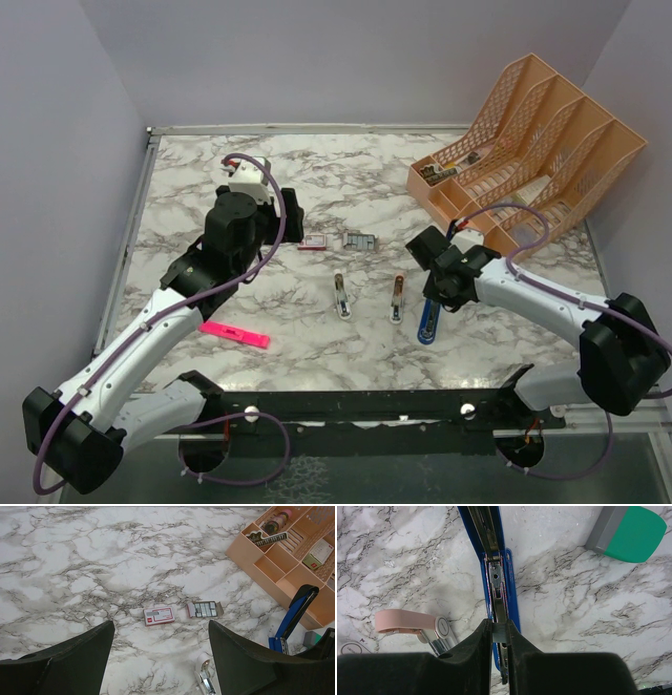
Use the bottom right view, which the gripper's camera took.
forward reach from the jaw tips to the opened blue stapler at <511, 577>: 4.3 centimetres
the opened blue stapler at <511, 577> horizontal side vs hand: right
